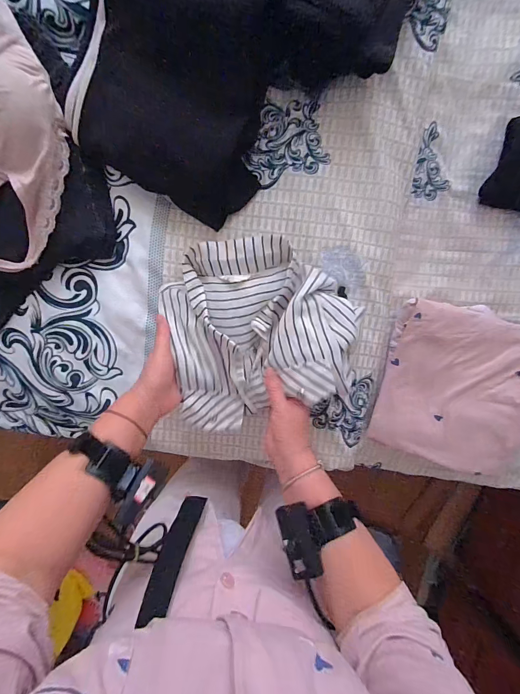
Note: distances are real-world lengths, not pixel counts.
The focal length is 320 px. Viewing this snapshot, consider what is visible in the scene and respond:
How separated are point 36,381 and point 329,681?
1.780ft

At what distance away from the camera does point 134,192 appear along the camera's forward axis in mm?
478

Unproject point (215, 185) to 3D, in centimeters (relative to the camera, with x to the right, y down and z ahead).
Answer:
(-6.7, -24.5, 47.3)

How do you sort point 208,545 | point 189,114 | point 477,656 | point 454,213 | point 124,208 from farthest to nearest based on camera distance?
point 477,656, point 454,213, point 124,208, point 189,114, point 208,545

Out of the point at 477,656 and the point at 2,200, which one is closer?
the point at 2,200

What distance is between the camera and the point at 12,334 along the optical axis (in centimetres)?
50.9

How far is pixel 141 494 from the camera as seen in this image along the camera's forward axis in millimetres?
356

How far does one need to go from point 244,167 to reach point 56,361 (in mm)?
426

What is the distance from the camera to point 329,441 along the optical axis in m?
0.534

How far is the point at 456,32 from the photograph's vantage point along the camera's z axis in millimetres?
477

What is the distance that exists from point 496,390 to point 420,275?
22.7cm

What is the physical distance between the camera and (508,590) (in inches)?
37.80

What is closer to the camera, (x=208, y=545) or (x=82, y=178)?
(x=208, y=545)

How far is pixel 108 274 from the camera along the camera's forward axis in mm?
487

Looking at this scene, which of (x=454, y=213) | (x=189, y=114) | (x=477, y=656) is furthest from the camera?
(x=477, y=656)

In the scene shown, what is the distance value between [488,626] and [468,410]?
92.7cm

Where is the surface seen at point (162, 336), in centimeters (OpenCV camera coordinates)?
(-12.8, -1.5, 41.7)

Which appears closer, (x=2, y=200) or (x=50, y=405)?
(x=2, y=200)

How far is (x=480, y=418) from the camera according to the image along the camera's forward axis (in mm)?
542

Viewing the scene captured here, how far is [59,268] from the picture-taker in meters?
0.488

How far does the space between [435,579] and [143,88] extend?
154.9 cm

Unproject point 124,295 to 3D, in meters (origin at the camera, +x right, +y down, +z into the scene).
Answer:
(-0.210, -0.082, 0.493)

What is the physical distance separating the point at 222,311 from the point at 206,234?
138 millimetres
